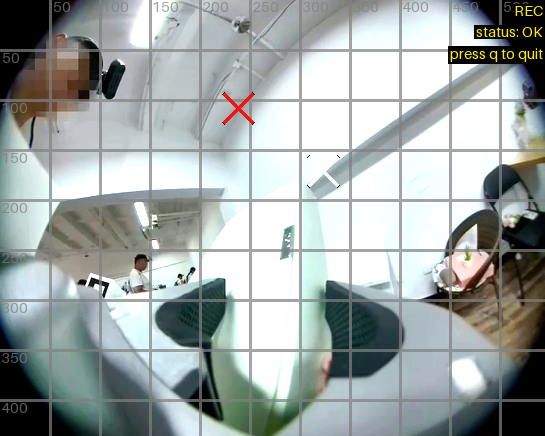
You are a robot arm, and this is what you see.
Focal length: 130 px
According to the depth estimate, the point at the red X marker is 1.7 m from the camera.
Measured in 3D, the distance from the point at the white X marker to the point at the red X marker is 1.8 m.
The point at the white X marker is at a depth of 1.0 m.
